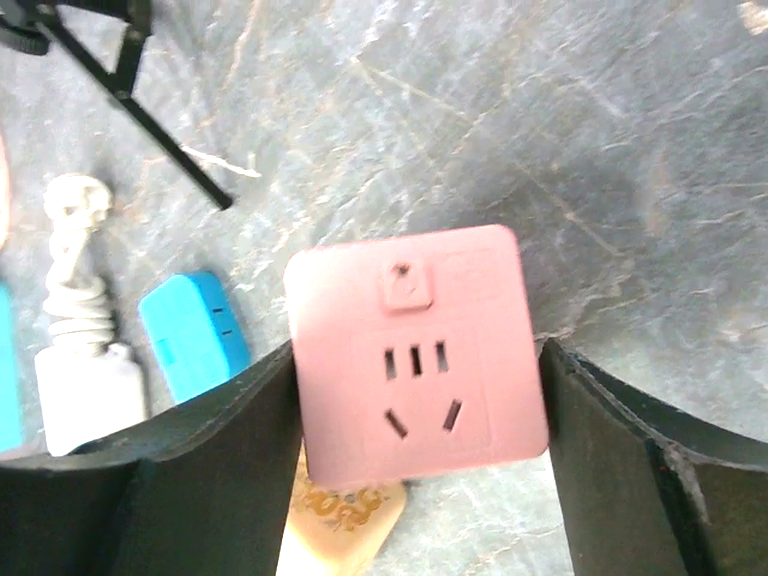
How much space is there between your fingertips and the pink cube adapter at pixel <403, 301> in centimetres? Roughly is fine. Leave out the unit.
3
